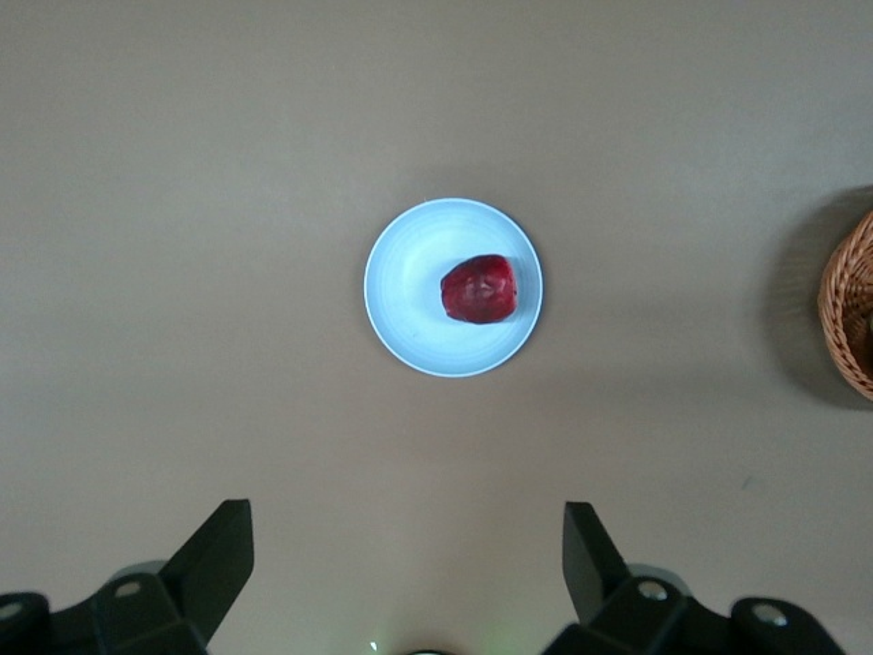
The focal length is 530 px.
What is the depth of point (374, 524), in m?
0.67
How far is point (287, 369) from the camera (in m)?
0.65
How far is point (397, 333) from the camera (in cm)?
61.6
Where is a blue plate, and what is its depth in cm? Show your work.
Position in the image: (434, 235)
Edges: (364, 287), (542, 287)
Size in the image = 542 - 364 = 178 px
Actual size ≈ 19.8 cm
Depth = focal length × actual size / size in the image = 530 × 19.8 / 178 = 59.0 cm
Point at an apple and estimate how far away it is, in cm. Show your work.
Position in the image: (478, 287)
Edges: (442, 293), (516, 285)
Size in the image = √((516 - 442)² + (293 - 285)²) = 74 px
Actual size ≈ 7.7 cm
Depth = focal length × actual size / size in the image = 530 × 7.7 / 74 = 55.1 cm
